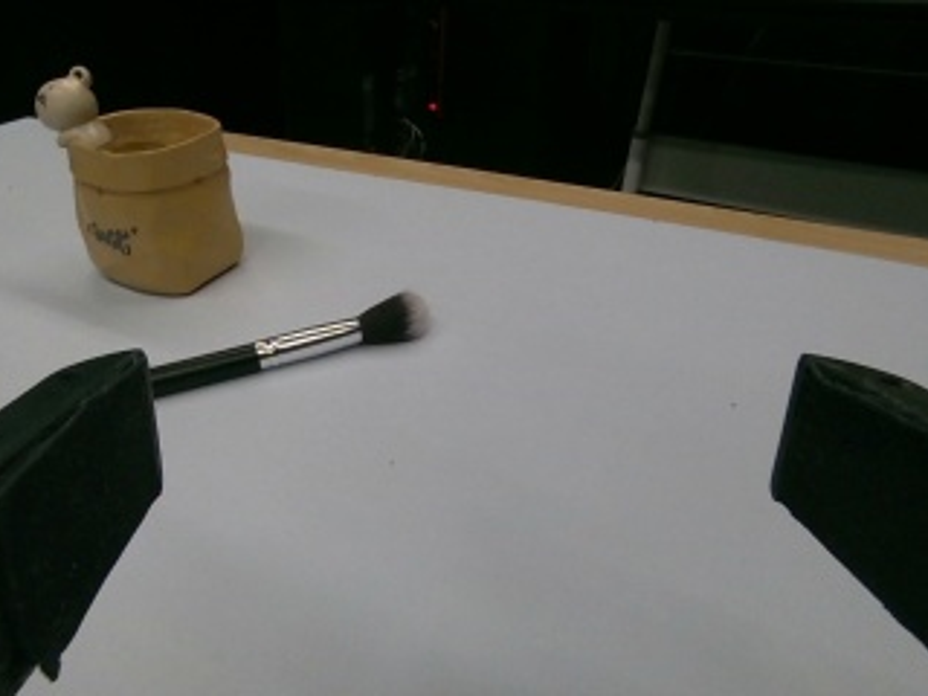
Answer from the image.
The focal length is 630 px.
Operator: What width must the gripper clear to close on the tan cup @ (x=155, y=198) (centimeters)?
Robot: 8 cm.
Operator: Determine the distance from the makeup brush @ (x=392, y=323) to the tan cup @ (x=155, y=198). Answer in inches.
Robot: 5 in.
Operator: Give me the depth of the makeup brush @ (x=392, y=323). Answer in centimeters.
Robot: 28 cm.
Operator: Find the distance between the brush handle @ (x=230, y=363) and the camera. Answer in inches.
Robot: 10 in.
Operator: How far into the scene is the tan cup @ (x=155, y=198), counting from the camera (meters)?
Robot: 0.30 m.
